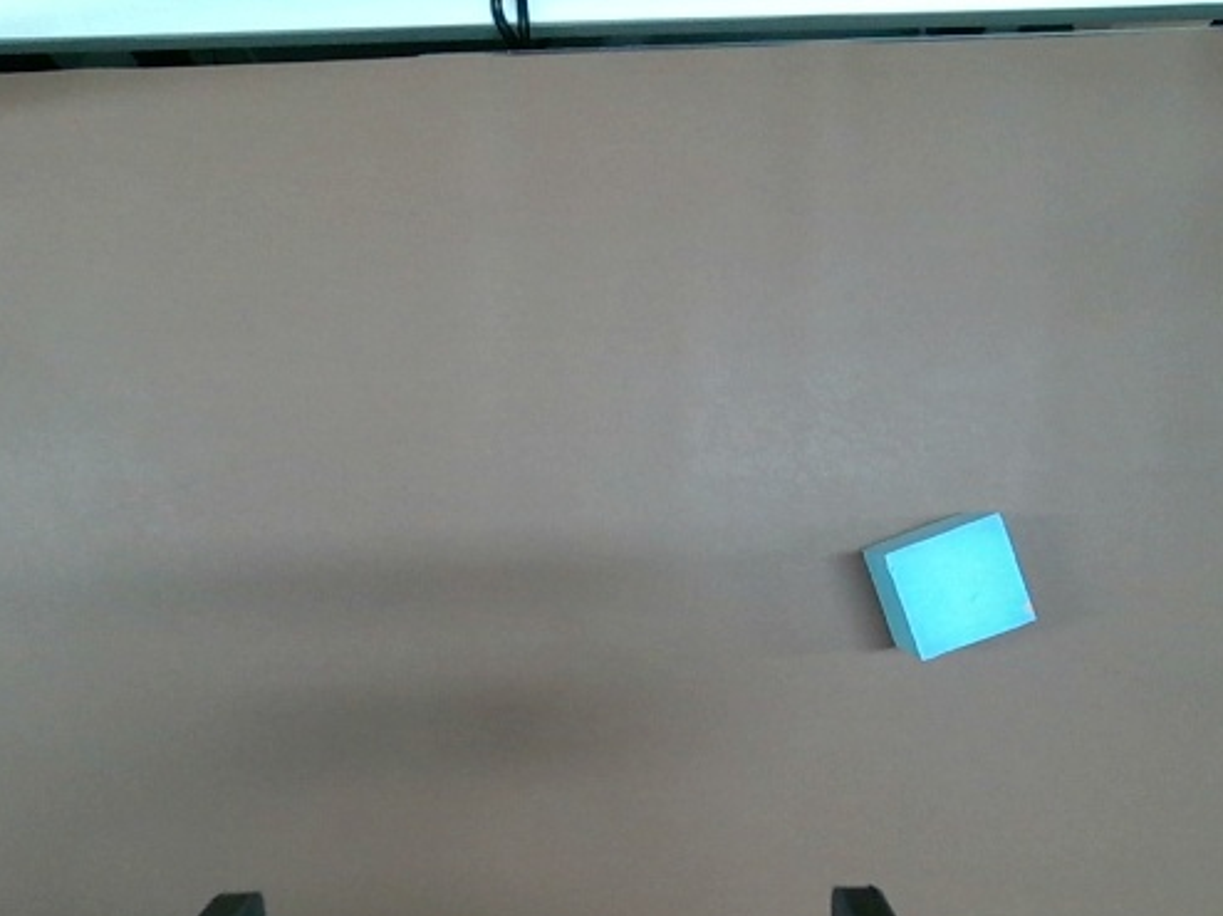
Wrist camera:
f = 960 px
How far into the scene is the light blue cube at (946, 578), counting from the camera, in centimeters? 48.5
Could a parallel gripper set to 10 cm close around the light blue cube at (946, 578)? yes
